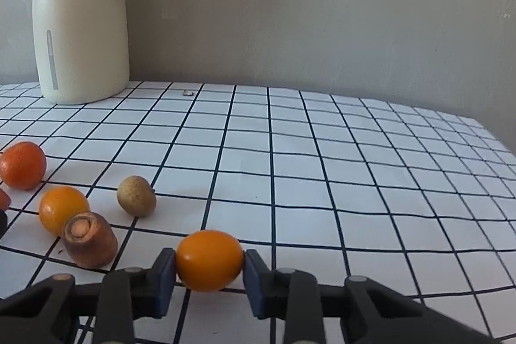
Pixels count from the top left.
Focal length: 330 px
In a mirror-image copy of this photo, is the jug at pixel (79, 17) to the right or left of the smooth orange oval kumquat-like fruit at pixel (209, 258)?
Right.
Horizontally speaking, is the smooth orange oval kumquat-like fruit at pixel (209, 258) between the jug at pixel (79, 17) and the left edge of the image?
No.
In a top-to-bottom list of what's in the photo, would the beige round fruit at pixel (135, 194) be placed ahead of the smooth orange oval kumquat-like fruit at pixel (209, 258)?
Yes.
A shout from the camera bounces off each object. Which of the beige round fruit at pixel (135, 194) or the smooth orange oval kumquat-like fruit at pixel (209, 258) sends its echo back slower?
The beige round fruit.
